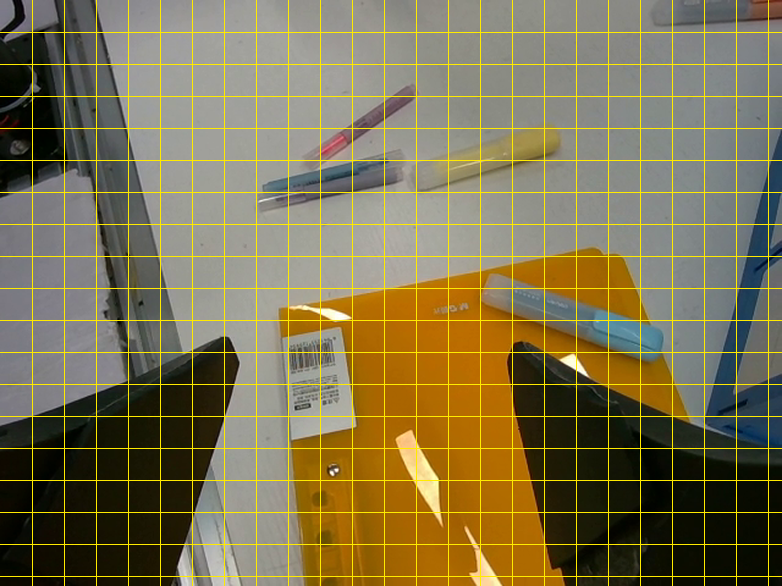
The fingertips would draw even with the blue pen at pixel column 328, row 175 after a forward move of 246 millimeters.
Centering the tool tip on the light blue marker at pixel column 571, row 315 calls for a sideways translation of 122 millimeters right.
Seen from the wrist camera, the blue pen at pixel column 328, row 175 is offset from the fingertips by 47 millimeters left.
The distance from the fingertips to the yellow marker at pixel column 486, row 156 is 275 millimeters.
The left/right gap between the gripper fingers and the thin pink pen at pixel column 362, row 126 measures 21 millimeters left.
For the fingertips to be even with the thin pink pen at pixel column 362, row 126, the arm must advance 298 millimeters.
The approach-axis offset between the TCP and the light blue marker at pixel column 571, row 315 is 107 millimeters.
